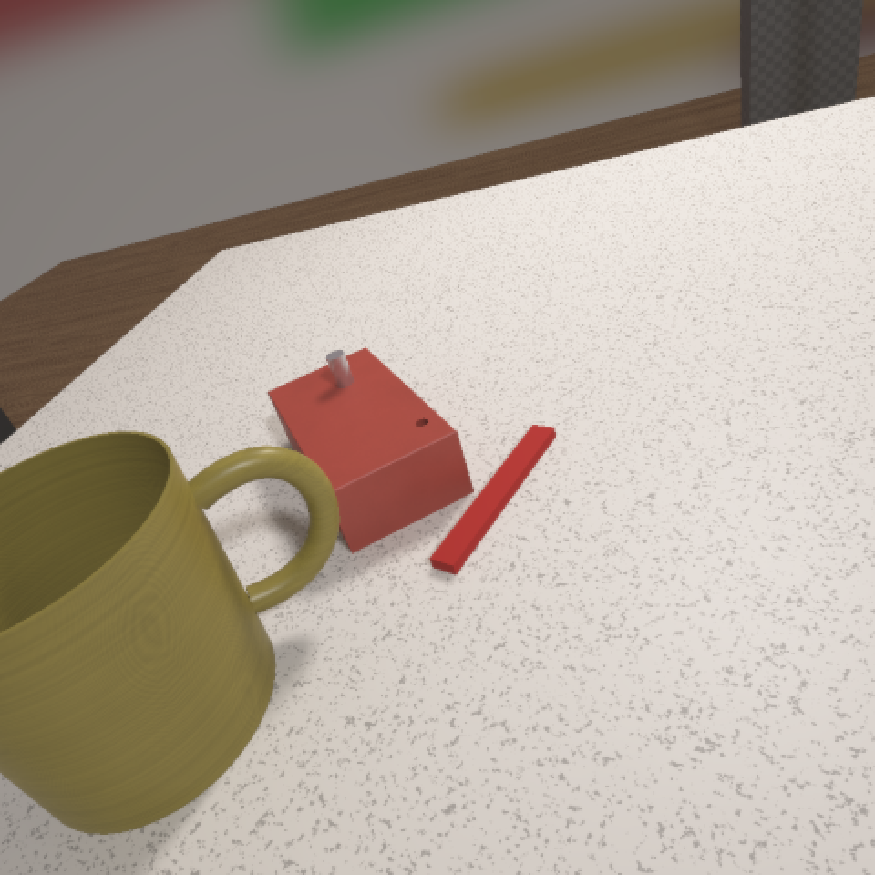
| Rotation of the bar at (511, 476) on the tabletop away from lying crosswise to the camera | 58° |
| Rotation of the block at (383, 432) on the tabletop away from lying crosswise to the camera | 64° |
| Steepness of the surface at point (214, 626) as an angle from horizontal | 88° |
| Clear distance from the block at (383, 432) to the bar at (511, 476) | 6mm |
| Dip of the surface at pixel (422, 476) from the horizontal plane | 90° |
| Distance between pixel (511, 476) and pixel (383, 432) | 52mm |
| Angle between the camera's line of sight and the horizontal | 33° |
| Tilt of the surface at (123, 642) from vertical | 1° |
